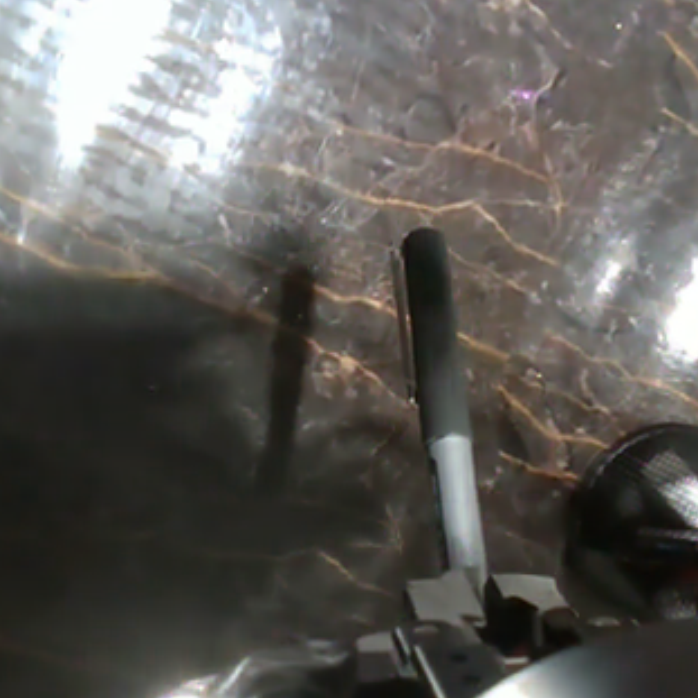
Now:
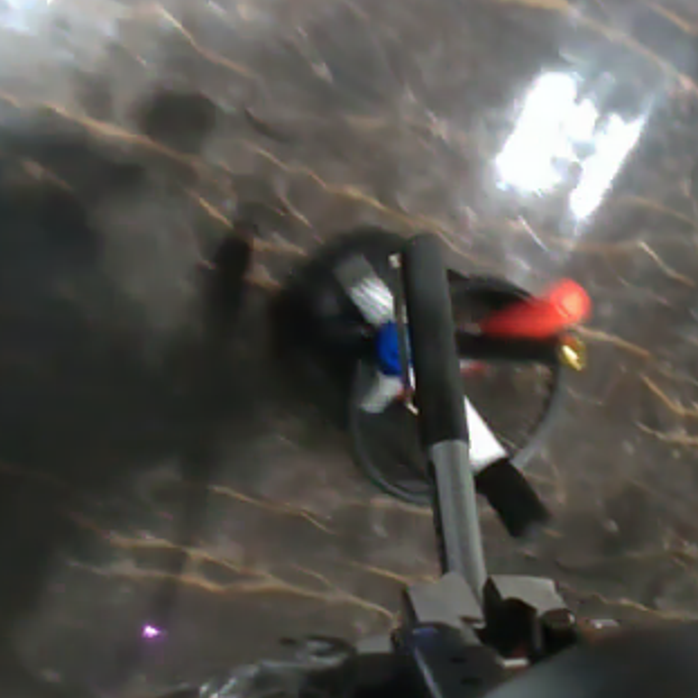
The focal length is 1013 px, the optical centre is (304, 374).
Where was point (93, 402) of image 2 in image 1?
[387, 599]
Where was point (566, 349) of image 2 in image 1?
out of view
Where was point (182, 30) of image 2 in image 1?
[500, 228]
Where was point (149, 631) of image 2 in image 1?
out of view
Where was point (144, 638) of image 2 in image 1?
out of view
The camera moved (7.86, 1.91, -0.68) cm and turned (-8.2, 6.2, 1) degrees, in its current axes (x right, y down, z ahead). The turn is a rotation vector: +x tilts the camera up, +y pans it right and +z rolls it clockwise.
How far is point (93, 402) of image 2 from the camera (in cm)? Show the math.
Same point in image 1: (387, 599)
Lens distortion: small
Corrected for the turn = (387, 599) rotated by (8.2, -6.2, -1) degrees = (279, 449)
Shift in x = 279 - 93 = 186 px
Pixels from centre = 279 - 304 = -25 px
Depth = (focal length · move right - pixels from centre · move ahead) / shift = (1013 · 7.86 - (-25) · (-0.68)) / 186 = (7962.18 - 17) / 186 = 7945.18 / 186 = 42.7 cm
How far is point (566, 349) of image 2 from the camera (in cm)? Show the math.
Same point in image 1: out of view, so can't triangulate
Depth by eye ≈ 33.7 cm
